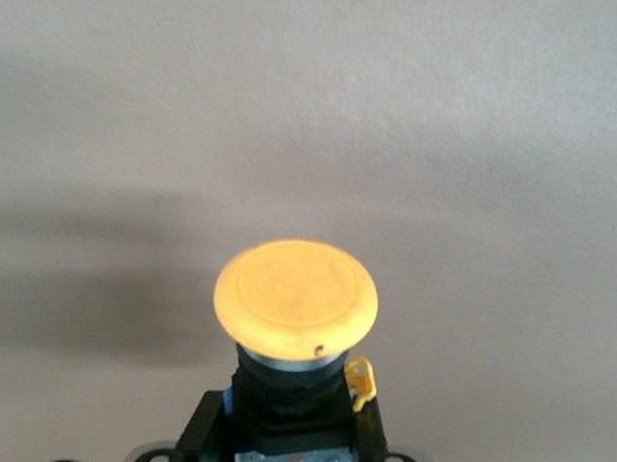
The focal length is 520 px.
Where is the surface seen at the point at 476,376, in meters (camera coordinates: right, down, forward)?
(0.094, 0.082, 0.283)

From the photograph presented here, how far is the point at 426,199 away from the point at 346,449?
0.445ft

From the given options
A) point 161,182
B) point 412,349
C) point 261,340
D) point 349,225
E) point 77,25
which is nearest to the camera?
point 261,340

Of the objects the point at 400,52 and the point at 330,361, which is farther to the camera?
the point at 400,52

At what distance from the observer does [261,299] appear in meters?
0.116

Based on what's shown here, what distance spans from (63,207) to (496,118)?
19.6cm

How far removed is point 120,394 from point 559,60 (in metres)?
0.259

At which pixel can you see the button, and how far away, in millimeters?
(294, 300), 116 millimeters

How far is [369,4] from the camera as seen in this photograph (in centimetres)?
21.5

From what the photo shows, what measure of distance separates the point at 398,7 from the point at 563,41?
83 millimetres

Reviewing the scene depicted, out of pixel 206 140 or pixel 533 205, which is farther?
pixel 533 205

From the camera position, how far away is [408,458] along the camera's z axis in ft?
0.387

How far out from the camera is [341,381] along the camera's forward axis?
14.2cm

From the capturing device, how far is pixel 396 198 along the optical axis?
24.3 centimetres

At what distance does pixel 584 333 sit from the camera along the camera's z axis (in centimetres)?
29.2

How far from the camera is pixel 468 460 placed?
300mm

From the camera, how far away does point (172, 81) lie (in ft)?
0.681

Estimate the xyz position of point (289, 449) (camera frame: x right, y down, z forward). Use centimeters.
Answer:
(-0.5, 6.0, 13.9)
